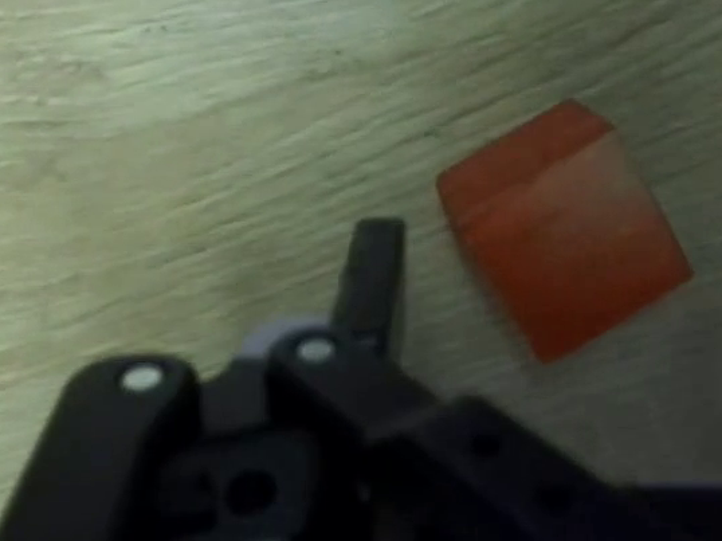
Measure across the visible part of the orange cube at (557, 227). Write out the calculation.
True size ≈ 5.1 cm
Edges: (503, 136), (616, 325)
Size in the image = √((616 − 503)² + (325 − 136)²) = 220 px
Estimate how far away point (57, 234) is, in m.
0.226
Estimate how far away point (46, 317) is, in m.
0.230
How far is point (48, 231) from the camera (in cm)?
22.6
